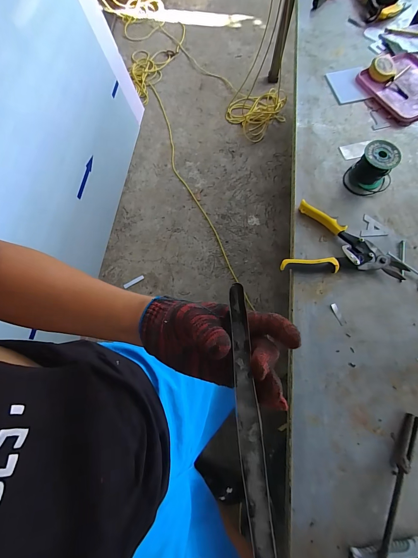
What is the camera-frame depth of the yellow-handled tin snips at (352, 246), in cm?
54.1
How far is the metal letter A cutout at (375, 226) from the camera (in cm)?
57.3
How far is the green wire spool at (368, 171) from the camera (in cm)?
58.1
